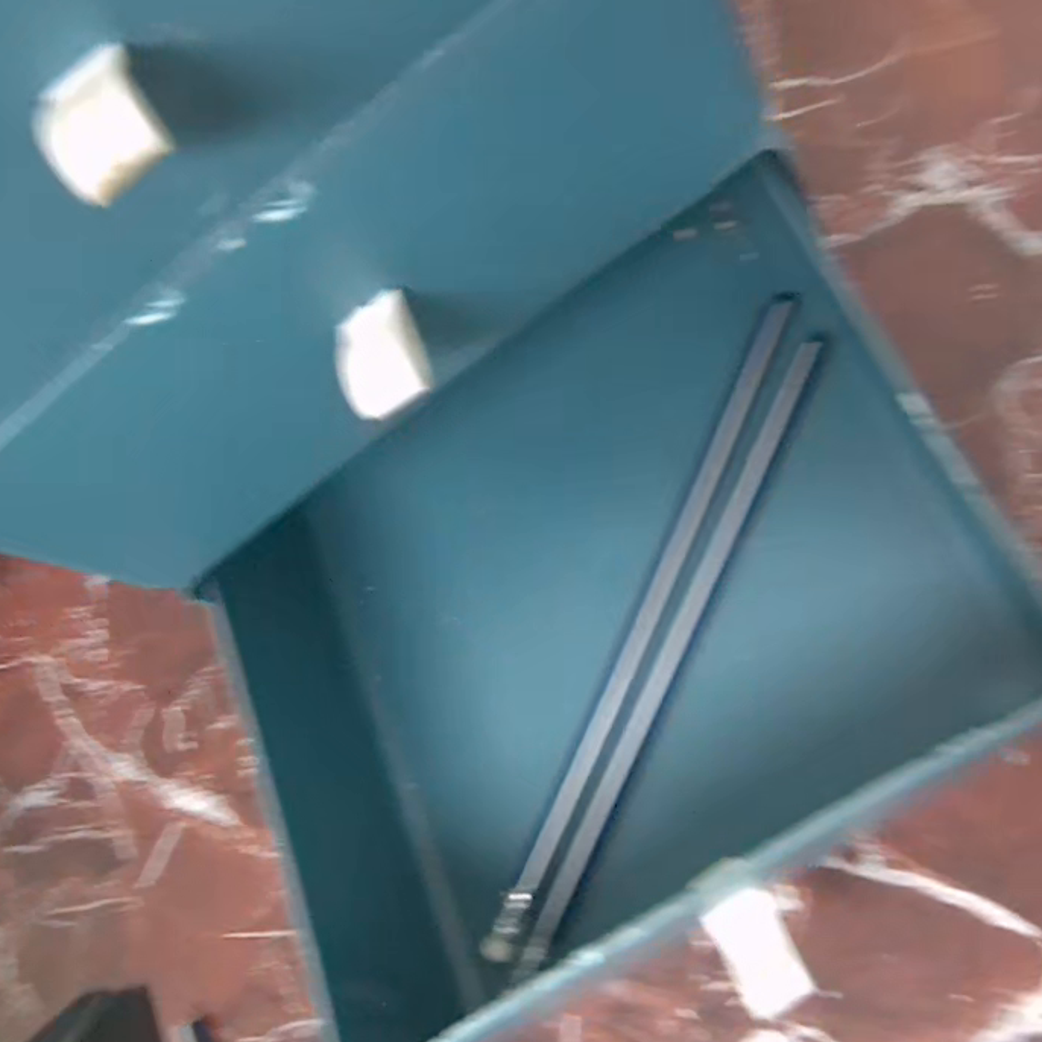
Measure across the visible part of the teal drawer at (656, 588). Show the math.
Real size: about 19.5 cm
Edge pixels: (276, 820), (930, 422)
Size in pixels = sqrt((930 - 276)^2 + (820 - 422)^2) = 766 px
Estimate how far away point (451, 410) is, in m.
0.34
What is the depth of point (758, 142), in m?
0.24
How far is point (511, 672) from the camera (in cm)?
30.5
